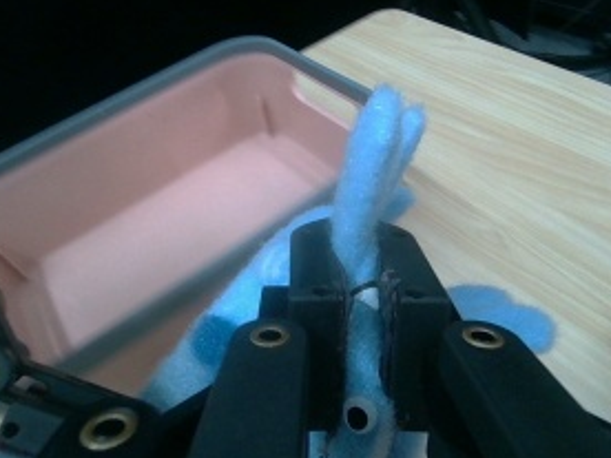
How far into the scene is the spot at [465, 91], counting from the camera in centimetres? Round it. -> The spot at [465, 91] has a depth from the camera of 43 cm.
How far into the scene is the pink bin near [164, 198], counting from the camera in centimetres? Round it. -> The pink bin near [164, 198] has a depth from the camera of 40 cm.
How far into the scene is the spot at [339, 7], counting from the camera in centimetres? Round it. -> The spot at [339, 7] has a depth from the camera of 147 cm.
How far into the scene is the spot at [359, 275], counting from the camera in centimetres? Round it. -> The spot at [359, 275] has a depth from the camera of 9 cm.
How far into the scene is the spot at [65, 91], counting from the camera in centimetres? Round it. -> The spot at [65, 91] has a depth from the camera of 109 cm.
